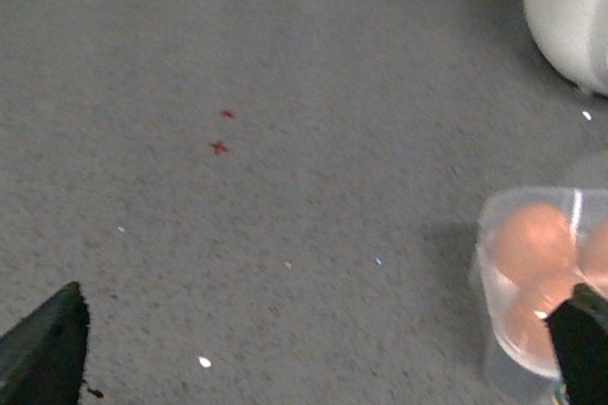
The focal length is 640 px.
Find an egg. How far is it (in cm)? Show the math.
Location: (535, 244)
Edge pixels: (493, 257), (570, 229)
Span in the image = sqrt((570 - 493)^2 + (257 - 229)^2) = 82 px
Actual span ≈ 3.8 cm
Distance = focal length * actual span / span in the image = 640 * 3.8 / 82 = 29.7 cm
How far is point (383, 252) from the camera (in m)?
0.382
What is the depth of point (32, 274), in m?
0.362
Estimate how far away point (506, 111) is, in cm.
52.3
